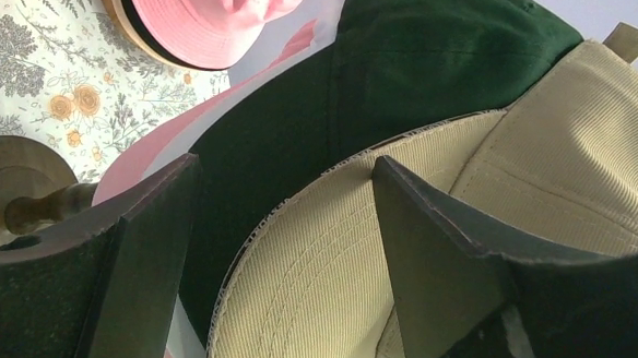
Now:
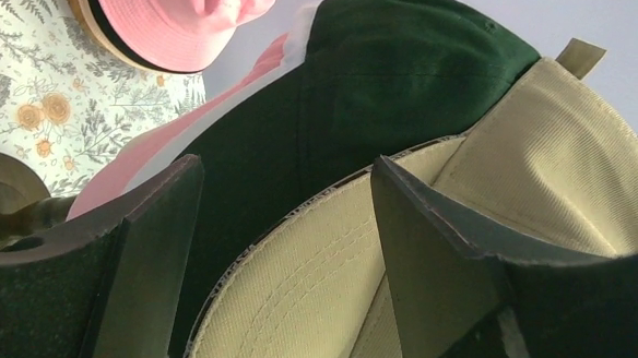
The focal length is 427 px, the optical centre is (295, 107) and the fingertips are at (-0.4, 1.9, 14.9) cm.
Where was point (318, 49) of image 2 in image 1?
[349, 28]
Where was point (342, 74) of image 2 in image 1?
[374, 51]
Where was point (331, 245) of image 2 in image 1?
[349, 217]
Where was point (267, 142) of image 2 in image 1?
[295, 118]
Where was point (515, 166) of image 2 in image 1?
[560, 140]
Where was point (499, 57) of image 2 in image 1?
[539, 35]
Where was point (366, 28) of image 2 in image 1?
[399, 6]
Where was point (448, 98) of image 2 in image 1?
[486, 75]
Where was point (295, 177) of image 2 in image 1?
[324, 152]
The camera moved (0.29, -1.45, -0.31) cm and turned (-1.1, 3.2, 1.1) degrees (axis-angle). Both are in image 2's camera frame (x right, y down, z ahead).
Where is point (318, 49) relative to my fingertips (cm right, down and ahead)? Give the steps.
Match in image 1: (349, 28)
Lens distortion: small
Without the rotation = (349, 28) rotated by (1.1, -3.2, -1.1) degrees = (323, 19)
Shift in y = 19 - 49 = -30 px
Pixels from centre = 19 - 107 = -88 px
Depth = (focal length · move down - pixels from centre · move ahead) / shift = (427 · (-1.45) - (-88) · (-0.31)) / (-30) = (-619.15 - 27.28) / (-30) = -646.43 / (-30) = 21.5 cm
Right of the camera = (x - centre x) · depth / focal length = (318 - 295) · 21.5 / 427 = 1.2 cm
Down from the camera = (y - centre y) · depth / focal length = (49 - 107) · 21.5 / 427 = -2.9 cm
Offset = (right, down, depth) - fingertips = (1.2, -2.9, 21.5) - (-0.4, 1.9, 14.9) = (1.6, -4.8, 6.6) cm
Is that point where the fingertips would close? no
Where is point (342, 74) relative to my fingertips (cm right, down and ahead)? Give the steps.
Match in image 1: (374, 51)
Lens distortion: small
Without the rotation = (374, 51) rotated by (1.1, -3.2, -1.1) degrees = (349, 42)
Shift in y = 42 - 74 = -32 px
Pixels from centre = 42 - 107 = -65 px
Depth = (focal length · move down - pixels from centre · move ahead) / shift = (427 · (-1.45) - (-65) · (-0.31)) / (-32) = (-619.15 - 20.15) / (-32) = -639.3 / (-32) = 20.0 cm
Right of the camera = (x - centre x) · depth / focal length = (342 - 295) · 20.0 / 427 = 2.2 cm
Down from the camera = (y - centre y) · depth / focal length = (74 - 107) · 20.0 / 427 = -1.5 cm
Offset = (right, down, depth) - fingertips = (2.2, -1.5, 20.0) - (-0.4, 1.9, 14.9) = (2.6, -3.4, 5.1) cm
Is that point where the fingertips would close? no
